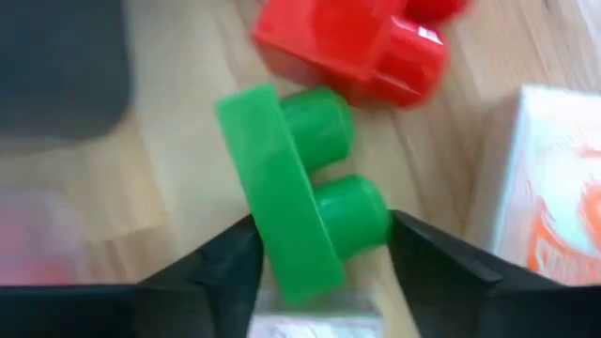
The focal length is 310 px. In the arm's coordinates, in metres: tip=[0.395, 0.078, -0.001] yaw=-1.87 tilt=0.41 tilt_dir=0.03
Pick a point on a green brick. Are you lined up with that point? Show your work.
Green brick: pixel (301, 192)
Where the gripper would land: (330, 224)
Gap right in the image ≈ -0.006 m
Gap up in the image ≈ 0.013 m
Image right, in the arm's axes = (cos(yaw), sin(yaw)) = (cos(-1.87), sin(-1.87)) = (-0.295, -0.956)
Image up, in the arm's axes = (-sin(yaw), cos(yaw)) = (0.956, -0.295)
Move = gap right × image right + gap up × image up = -0.006 × (-0.295, -0.956) + 0.013 × (0.956, -0.295) = (0.014, 0.002) m
Goal = tip + move = (0.395, 0.078) + (0.014, 0.002) = (0.409, 0.080) m
Distance to move = √(0.014² + 0.002²) = 0.014 m
Lined up (within 0.02 m)? 0.014 < 0.02, so yes
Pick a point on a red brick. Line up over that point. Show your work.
Red brick: pixel (362, 46)
Where the gripper would land: (330, 224)
Gap right in the image ≈ 0.011 m
Gap up in the image ≈ 0.054 m
Image right, in the arm's axes = (cos(yaw), sin(yaw)) = (cos(-1.87), sin(-1.87)) = (-0.295, -0.956)
Image up, in the arm's axes = (-sin(yaw), cos(yaw)) = (0.956, -0.295)
Move = gap right × image right + gap up × image up = 0.011 × (-0.295, -0.956) + 0.054 × (0.956, -0.295) = (0.048, -0.026) m
Goal = tip + move = (0.395, 0.078) + (0.048, -0.026) = (0.443, 0.052) m
Distance to move = √(0.048² + (-0.026)²) = 0.055 m
Lined up before the move (within 0.02 m)? 0.055 ≥ 0.02, so no
